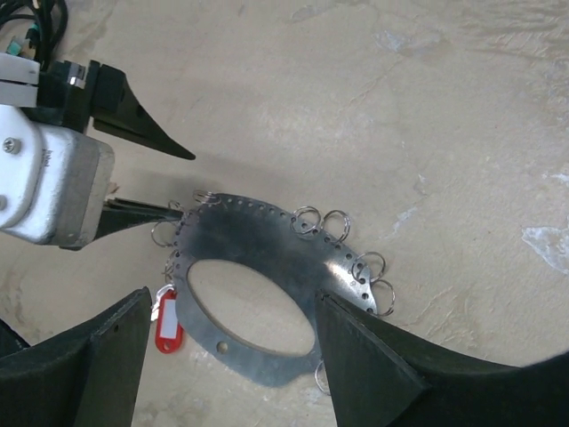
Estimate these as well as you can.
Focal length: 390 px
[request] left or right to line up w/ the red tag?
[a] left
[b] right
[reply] a
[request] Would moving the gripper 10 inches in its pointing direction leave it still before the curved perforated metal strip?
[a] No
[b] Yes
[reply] a
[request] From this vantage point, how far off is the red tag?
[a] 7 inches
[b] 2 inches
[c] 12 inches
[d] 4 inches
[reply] c
